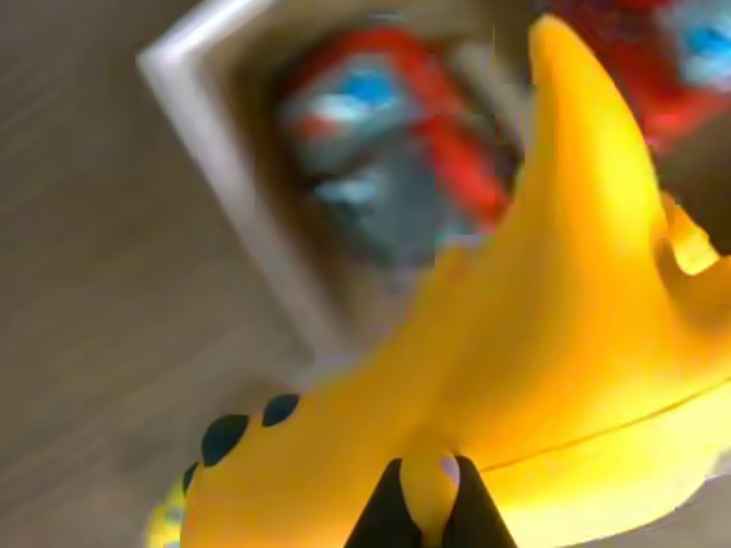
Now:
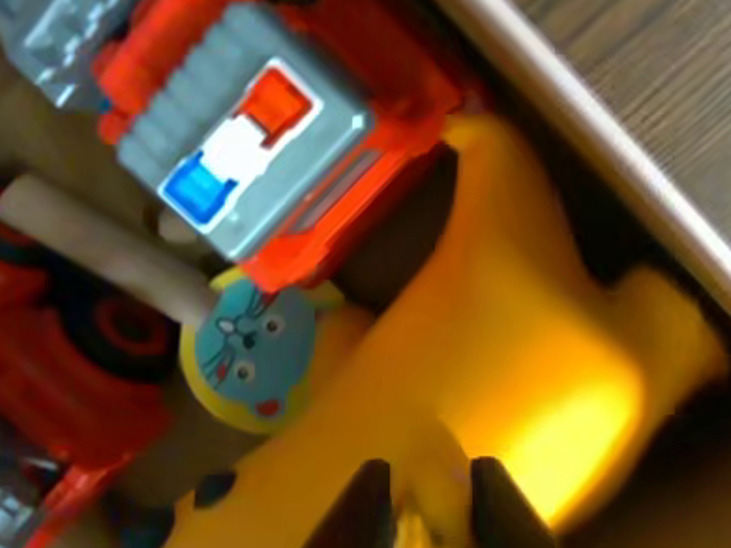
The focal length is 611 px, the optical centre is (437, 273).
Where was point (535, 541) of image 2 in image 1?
on the gripper
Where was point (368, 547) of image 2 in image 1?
on the gripper
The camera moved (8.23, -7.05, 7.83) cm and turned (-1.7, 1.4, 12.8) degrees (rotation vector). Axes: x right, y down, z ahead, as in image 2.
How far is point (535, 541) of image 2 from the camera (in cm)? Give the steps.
Same point in image 1: it moves with the camera, so can't triangulate
Depth by eye ~ 6.7 cm
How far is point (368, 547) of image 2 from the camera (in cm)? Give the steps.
Same point in image 1: it moves with the camera, so can't triangulate
Depth by eye ~ 7.4 cm
